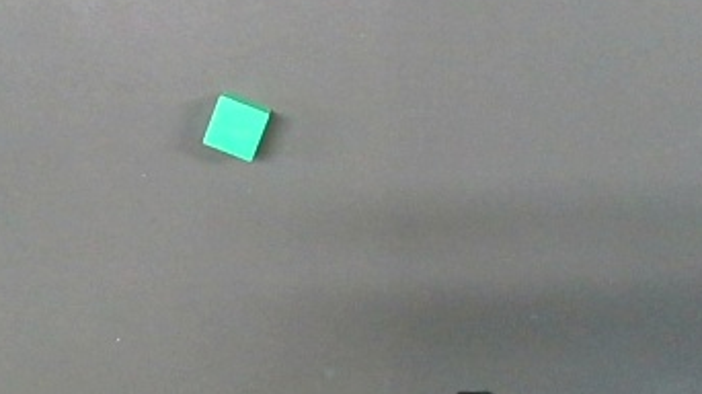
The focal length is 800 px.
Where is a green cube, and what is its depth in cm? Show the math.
Position in the image: (239, 122)
Endpoints: (225, 153), (246, 102)
Span in pixels = sqrt((246 - 225)^2 + (153 - 102)^2) = 55 px
Real span: about 3.8 cm
Depth = focal length * real span / span in pixels = 800 * 3.8 / 55 = 55.3 cm
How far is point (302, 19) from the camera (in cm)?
55.7
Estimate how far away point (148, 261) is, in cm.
58.2
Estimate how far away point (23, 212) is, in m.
0.578
